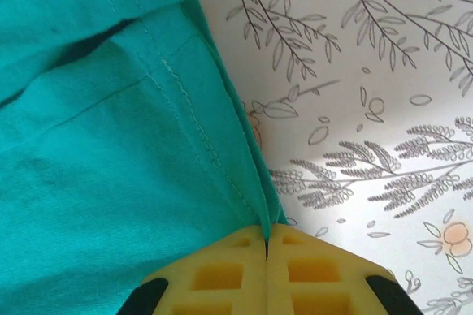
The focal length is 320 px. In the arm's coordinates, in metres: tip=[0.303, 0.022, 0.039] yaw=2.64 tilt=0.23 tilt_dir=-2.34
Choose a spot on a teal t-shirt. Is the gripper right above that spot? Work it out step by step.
Teal t-shirt: at (255, 205)
Going straight down, the gripper lands at: (262, 218)
Error right in the picture ≈ -0.002 m
Error up in the picture ≈ 0.005 m
Picture right, in the arm's axes = (cos(yaw), sin(yaw)) = (cos(2.64), sin(2.64)) = (-0.877, 0.481)
Picture up, in the arm's axes = (-sin(yaw), cos(yaw)) = (-0.481, -0.877)
Move = error right × picture right + error up × picture up = -0.002 × (-0.877, 0.481) + 0.005 × (-0.481, -0.877) = (-0.001, -0.005) m
Goal = tip + move = (0.303, 0.022) + (-0.001, -0.005) = (0.302, 0.017) m
Length of the move = √((-0.001)² + (-0.005)²) = 0.005 m
Lined up (within 0.02 m)? 0.005 < 0.02, so yes
